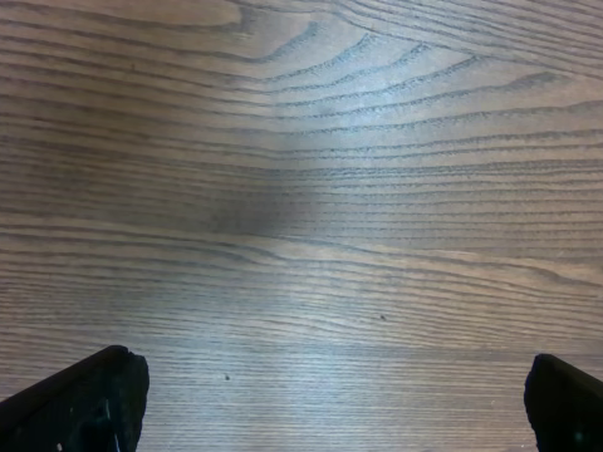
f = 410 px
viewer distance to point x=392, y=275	26.2 cm
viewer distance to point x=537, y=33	22.5 cm
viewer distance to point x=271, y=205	24.0 cm
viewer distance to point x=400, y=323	27.4 cm
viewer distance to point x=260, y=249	24.7 cm
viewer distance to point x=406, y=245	25.6 cm
